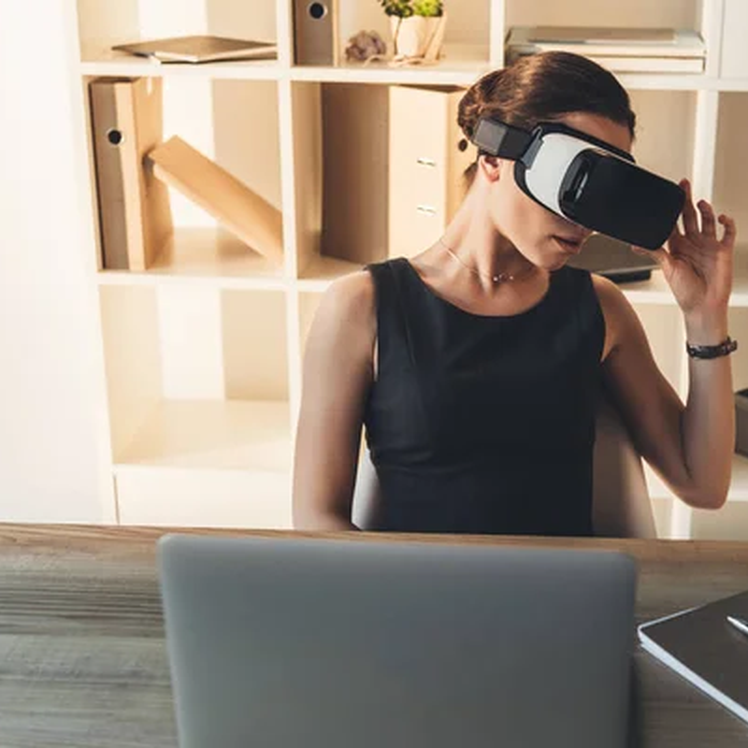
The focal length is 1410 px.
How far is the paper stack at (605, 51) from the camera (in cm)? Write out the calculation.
Edge pixels: (505, 47), (705, 51)
Real span ≈ 33.3 cm
Span in pixels = √((705 − 505)² + (51 − 47)²) = 200 px
Distance = focal length × real span ÷ span in pixels = 1410 × 33.3 ÷ 200 = 234.8 cm
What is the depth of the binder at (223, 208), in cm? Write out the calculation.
Edge pixels: (150, 149), (284, 251)
Real span ≈ 30.0 cm
Span in pixels = √((284 − 150)² + (251 − 149)²) = 168 px
Distance = focal length × real span ÷ span in pixels = 1410 × 30.0 ÷ 168 = 251.8 cm
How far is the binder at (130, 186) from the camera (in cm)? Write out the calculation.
Edge pixels: (123, 78), (138, 272)
Real span ≈ 33.9 cm
Span in pixels = √((138 − 123)² + (272 − 78)²) = 195 px
Distance = focal length × real span ÷ span in pixels = 1410 × 33.9 ÷ 195 = 245.1 cm
